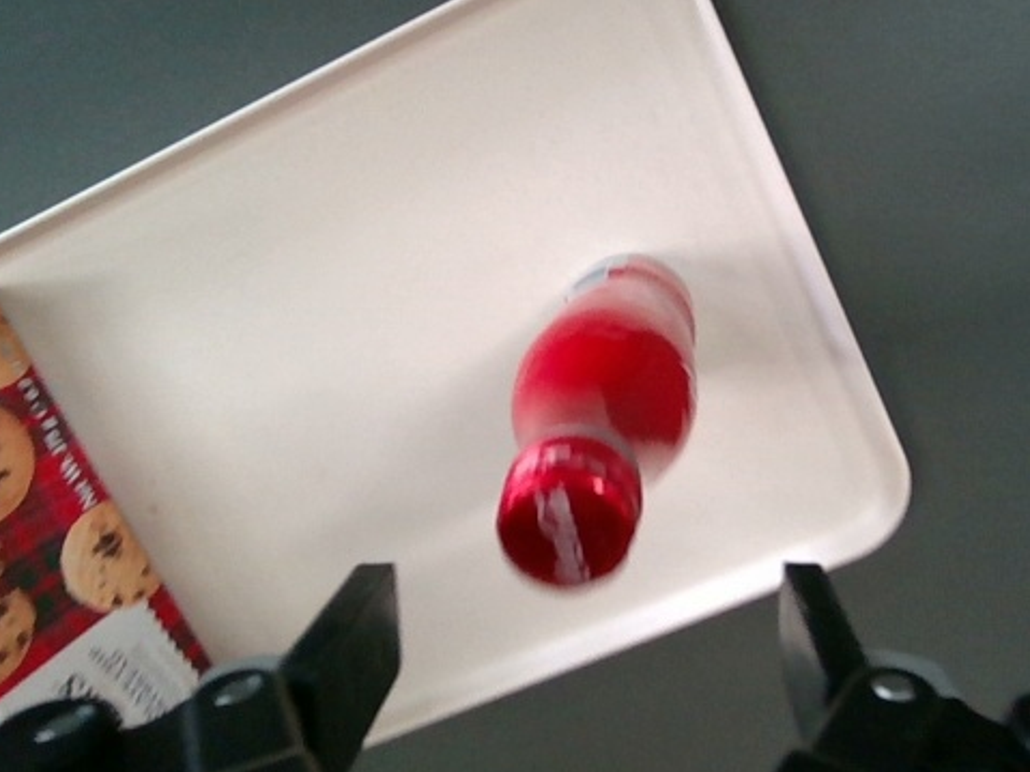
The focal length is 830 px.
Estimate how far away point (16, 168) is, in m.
0.330
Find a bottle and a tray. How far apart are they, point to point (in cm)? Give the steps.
Bottle: pixel (605, 381), depth ≈ 20.2 cm
Tray: pixel (280, 319), depth ≈ 33.4 cm
Difference across the image ≈ 13.6 cm
Depth difference = 33.4 - 20.2 = 13.2 cm
Distance = sqrt(difference across the image^2 + depth difference^2) = sqrt(13.6^2 + 13.2^2) = 19.0 cm
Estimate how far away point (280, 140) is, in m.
0.322
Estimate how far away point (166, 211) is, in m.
0.329
